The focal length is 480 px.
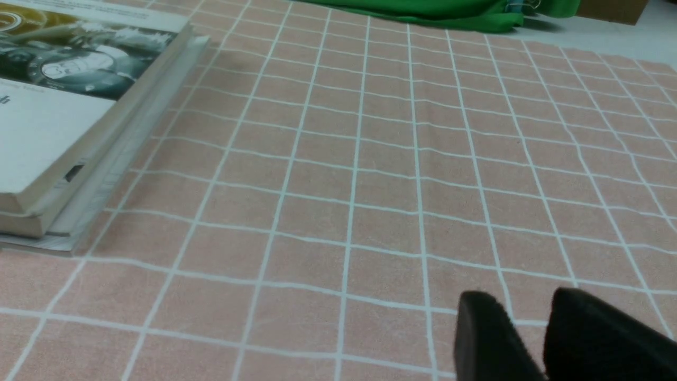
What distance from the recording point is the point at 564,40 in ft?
2.084

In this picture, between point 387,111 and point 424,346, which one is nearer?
point 424,346

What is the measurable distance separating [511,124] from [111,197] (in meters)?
0.330

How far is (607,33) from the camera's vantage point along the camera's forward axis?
68.6cm

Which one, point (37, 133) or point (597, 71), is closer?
point (37, 133)

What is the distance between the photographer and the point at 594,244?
1.078ft

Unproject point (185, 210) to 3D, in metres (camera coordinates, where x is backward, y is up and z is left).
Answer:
(-0.288, -0.009, 0.092)

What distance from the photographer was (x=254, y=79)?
0.419 metres

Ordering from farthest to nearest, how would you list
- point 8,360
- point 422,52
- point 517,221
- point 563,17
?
1. point 563,17
2. point 422,52
3. point 517,221
4. point 8,360

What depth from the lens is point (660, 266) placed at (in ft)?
1.064

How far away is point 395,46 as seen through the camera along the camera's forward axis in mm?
524

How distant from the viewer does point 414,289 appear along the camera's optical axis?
274 millimetres

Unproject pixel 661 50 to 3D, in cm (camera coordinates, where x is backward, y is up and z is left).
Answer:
(-65.3, 19.7, -44.0)

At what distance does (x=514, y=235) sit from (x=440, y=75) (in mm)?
219

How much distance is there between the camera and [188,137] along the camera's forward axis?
13.48 inches

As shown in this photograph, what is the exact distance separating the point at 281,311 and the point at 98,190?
134 millimetres

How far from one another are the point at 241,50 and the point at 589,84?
372 mm

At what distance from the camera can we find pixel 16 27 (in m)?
0.347

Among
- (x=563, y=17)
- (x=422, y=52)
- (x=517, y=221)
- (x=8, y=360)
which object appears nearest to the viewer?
(x=8, y=360)

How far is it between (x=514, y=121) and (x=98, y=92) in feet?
1.109

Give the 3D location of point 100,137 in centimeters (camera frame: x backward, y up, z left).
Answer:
(-28.7, 3.4, 14.2)

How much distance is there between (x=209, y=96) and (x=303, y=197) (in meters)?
0.136
